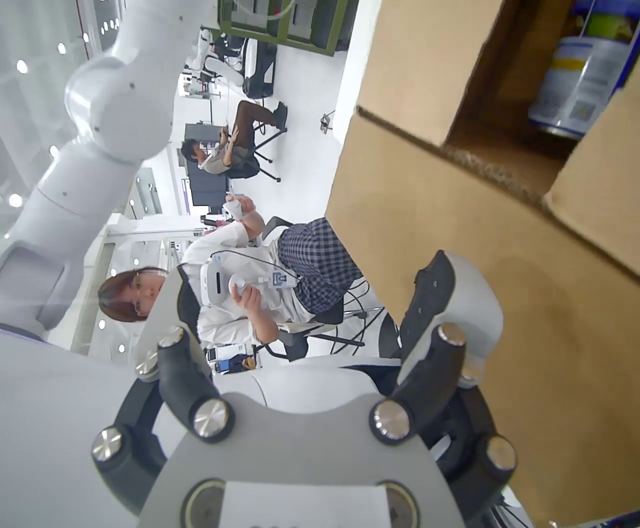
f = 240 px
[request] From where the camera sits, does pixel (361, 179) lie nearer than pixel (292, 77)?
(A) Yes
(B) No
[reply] (A) Yes
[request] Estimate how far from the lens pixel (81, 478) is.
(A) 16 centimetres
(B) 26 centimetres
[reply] (A) 16 centimetres
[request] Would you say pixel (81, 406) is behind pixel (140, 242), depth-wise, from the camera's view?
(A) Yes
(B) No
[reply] (B) No
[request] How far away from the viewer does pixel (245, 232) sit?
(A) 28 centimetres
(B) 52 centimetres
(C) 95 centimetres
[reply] (C) 95 centimetres
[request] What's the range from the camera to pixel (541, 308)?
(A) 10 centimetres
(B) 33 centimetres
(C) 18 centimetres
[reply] (A) 10 centimetres
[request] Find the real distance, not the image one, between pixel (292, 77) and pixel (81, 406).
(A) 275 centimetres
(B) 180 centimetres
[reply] (A) 275 centimetres
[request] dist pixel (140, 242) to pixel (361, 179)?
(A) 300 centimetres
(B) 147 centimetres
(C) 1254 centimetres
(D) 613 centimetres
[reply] (D) 613 centimetres
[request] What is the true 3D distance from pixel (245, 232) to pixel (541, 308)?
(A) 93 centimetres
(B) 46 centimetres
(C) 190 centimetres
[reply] (A) 93 centimetres
